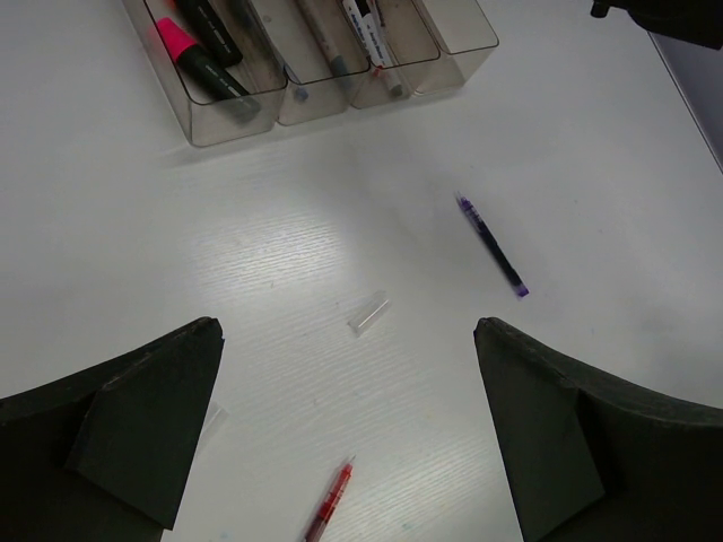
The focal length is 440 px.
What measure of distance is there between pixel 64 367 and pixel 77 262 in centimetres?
7.3

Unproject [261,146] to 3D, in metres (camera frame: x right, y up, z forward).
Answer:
(-0.090, 0.115, 0.385)

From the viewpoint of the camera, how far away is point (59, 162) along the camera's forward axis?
0.322 m

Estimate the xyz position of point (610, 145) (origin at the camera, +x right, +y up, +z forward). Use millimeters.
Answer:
(314, 169, 560)

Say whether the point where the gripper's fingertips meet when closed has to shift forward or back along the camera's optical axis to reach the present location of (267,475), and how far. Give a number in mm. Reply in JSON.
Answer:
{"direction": "forward", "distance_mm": 167}

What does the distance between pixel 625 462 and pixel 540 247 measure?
0.434 metres

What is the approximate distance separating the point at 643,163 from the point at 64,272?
2.138ft

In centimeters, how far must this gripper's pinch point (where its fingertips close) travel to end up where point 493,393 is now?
5.1

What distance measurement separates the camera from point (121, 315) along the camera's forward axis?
31.0cm

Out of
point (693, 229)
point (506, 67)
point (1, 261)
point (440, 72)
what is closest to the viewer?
point (1, 261)

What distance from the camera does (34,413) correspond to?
71mm

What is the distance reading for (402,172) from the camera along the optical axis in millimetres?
432

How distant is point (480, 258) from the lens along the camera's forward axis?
437 mm

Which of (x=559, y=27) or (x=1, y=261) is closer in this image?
(x=1, y=261)

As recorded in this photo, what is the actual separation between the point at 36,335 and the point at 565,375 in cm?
32.5

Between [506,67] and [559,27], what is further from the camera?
[559,27]

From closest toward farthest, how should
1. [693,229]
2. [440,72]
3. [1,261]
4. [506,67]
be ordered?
[1,261] < [440,72] < [506,67] < [693,229]

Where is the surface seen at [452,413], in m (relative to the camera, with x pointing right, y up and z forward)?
(0.076, -0.118, 0.381)

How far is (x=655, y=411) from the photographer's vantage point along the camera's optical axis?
0.068 meters

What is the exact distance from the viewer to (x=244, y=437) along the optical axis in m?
0.318

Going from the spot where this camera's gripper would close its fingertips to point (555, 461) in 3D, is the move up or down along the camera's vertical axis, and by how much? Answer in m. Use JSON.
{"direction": "down", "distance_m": 0.022}

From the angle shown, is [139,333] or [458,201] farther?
[458,201]

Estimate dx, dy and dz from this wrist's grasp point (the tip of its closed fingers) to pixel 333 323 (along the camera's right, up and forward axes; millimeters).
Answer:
(-20, -22, 215)

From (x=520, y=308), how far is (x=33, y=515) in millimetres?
423

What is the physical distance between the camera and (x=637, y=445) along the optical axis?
0.063 metres

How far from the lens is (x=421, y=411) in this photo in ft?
1.219

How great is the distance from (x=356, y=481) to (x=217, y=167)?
27.5 cm
